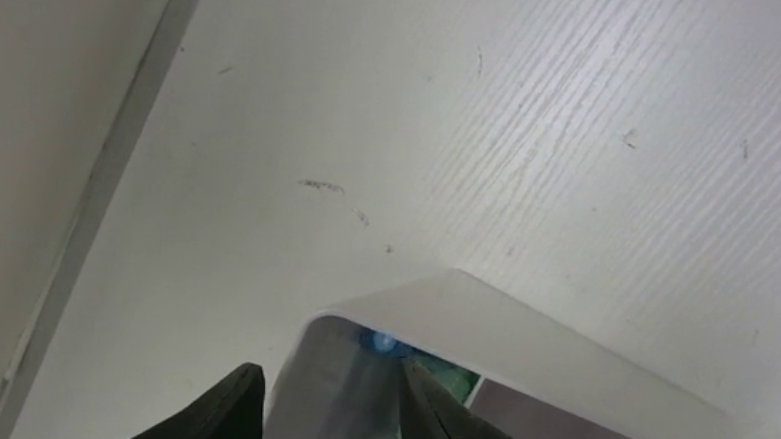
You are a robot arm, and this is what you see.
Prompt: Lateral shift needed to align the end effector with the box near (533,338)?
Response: right: 7.6 centimeters

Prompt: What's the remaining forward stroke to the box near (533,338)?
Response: approximately 4.7 centimeters

